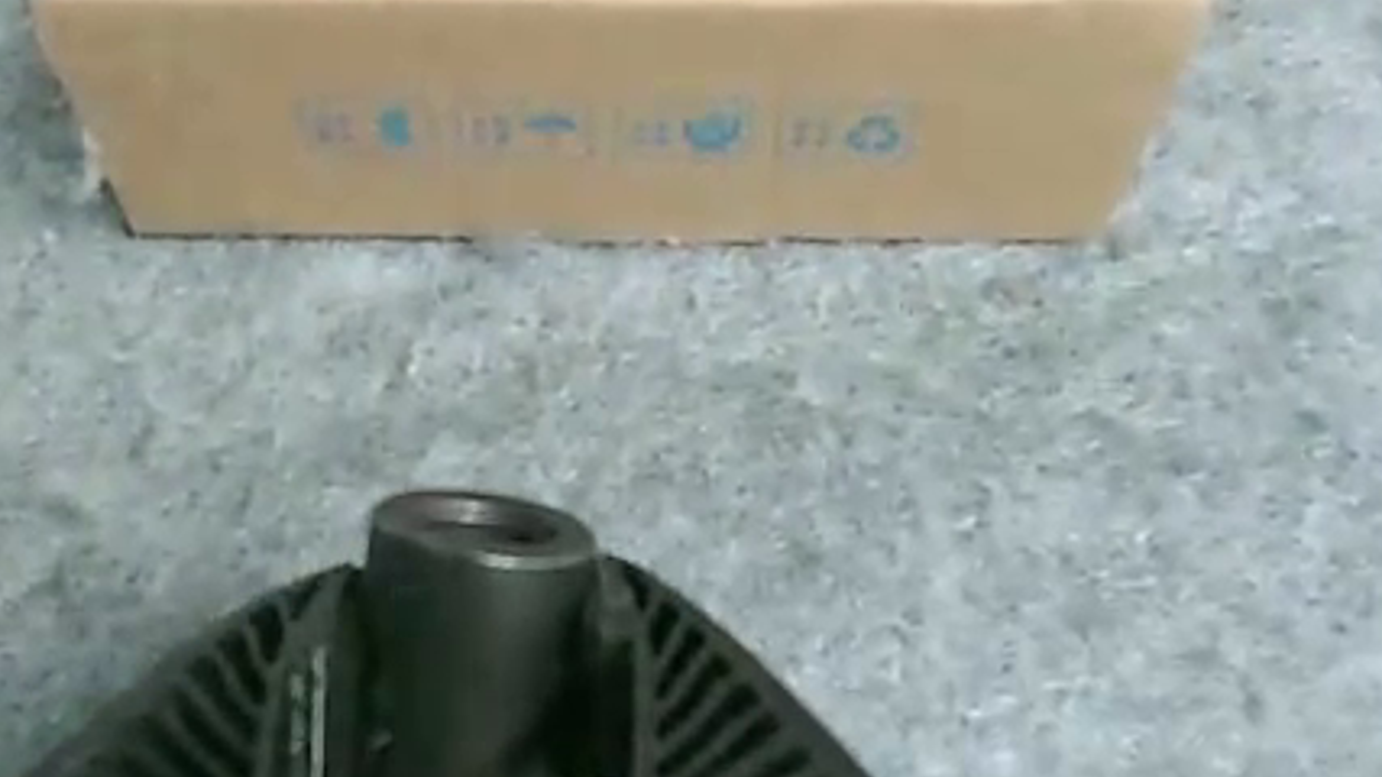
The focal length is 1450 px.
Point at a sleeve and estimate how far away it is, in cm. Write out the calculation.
Location: (451, 765)
Edges: (351, 720), (588, 755)
Span in pixels = sqrt((588 - 351)**2 + (755 - 720)**2) = 240 px
Actual span ~ 2.0 cm
Distance = focal length * actual span / span in pixels = 1450 * 2.0 / 240 = 12.1 cm
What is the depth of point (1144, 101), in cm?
18.8
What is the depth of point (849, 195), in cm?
20.7
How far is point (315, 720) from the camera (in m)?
0.111
